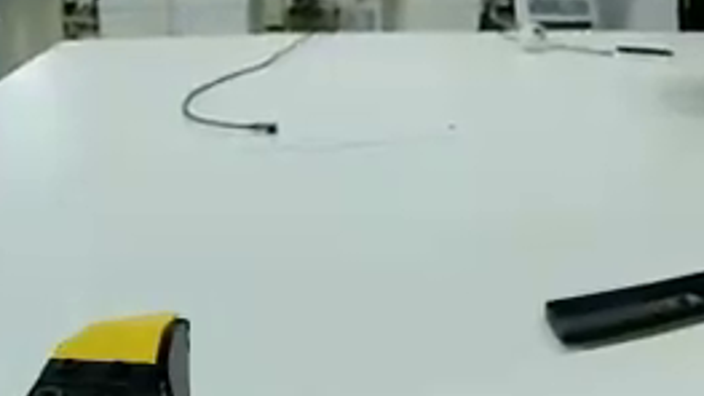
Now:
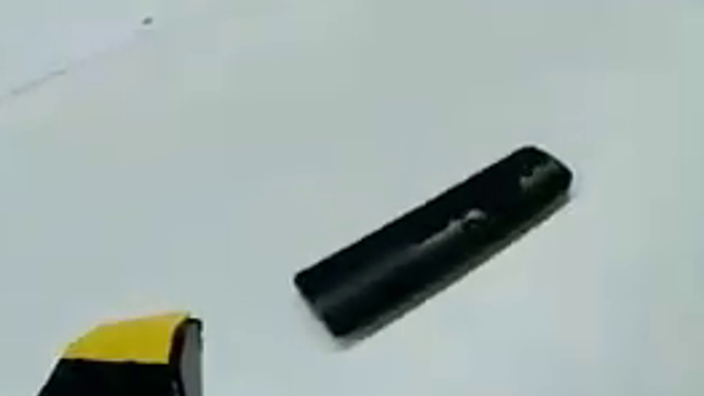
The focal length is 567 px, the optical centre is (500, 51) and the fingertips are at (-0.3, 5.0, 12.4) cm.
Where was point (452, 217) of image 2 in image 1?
[672, 294]
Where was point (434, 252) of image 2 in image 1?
[656, 313]
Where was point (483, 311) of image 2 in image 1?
[679, 359]
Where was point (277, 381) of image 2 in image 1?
[514, 368]
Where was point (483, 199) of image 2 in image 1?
[697, 289]
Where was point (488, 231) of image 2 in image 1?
[696, 309]
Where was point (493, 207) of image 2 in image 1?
out of view
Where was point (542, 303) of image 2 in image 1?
out of view
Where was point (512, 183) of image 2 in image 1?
out of view
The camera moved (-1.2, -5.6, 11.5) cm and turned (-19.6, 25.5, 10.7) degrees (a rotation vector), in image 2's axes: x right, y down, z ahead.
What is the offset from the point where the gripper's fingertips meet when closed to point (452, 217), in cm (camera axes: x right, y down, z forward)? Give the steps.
Same point in image 1: (672, 294)
Lens distortion: too large to triangulate
Depth by eye ≈ 26.2 cm
Right of the camera ≈ -2.3 cm
Down from the camera ≈ 7.9 cm
From the fingertips = (right, down, depth) − fingertips = (-2.3, 7.9, 26.2) − (-0.3, 5.0, 12.4) = (-2.0, 2.9, 13.8) cm
Would the fingertips close on that exact spot? no
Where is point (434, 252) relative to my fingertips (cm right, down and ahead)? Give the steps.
Same point in image 1: (656, 313)
Lens distortion: too large to triangulate
Depth by eye ≈ 24.4 cm
Right of the camera ≈ -3.0 cm
Down from the camera ≈ 9.1 cm
From the fingertips = (right, down, depth) − fingertips = (-3.0, 9.1, 24.4) − (-0.3, 5.0, 12.4) = (-2.7, 4.1, 12.0) cm
Would the fingertips close on that exact spot? no
